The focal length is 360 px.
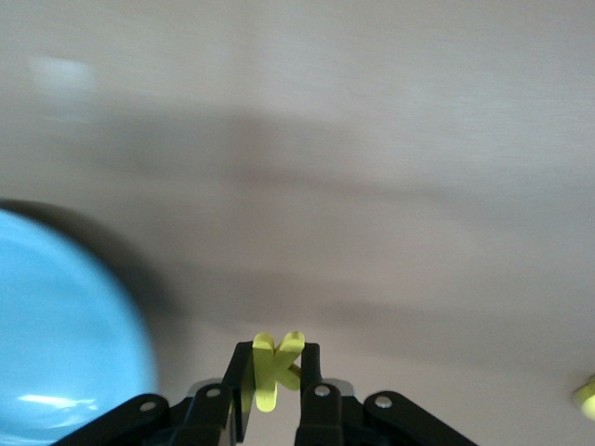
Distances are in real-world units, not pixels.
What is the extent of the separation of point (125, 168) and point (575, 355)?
279 millimetres

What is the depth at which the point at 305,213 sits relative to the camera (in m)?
0.196

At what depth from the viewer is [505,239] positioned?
0.636ft

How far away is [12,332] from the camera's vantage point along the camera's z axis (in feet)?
0.727

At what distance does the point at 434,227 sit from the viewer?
194 millimetres

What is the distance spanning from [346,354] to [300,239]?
78mm

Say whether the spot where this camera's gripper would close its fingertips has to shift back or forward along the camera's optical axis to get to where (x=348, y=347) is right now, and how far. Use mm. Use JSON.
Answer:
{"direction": "forward", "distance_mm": 53}

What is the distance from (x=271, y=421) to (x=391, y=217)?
15.5 centimetres

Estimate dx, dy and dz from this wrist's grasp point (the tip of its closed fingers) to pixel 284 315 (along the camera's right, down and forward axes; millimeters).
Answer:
(1, -10, 49)

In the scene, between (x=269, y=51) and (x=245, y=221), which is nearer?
(x=269, y=51)

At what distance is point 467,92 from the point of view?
17.5 centimetres

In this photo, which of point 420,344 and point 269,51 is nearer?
point 269,51

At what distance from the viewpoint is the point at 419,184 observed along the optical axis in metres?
0.189

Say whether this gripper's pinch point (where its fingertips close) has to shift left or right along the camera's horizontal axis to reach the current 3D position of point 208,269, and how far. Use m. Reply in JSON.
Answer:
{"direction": "left", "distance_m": 0.043}

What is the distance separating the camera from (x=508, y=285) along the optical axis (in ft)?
0.659

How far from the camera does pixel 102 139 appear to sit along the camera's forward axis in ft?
0.628

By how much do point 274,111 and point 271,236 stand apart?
0.066 meters

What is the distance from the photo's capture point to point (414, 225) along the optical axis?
0.195m

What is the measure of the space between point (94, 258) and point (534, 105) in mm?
251

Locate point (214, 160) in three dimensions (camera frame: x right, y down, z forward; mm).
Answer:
(-46, -36, 191)

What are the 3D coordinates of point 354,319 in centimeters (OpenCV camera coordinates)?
(3.2, 5.4, 21.2)

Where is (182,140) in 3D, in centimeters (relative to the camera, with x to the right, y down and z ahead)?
(-6.2, -4.6, 18.9)

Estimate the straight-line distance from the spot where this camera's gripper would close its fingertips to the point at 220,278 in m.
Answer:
0.066

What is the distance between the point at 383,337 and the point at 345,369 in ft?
0.104
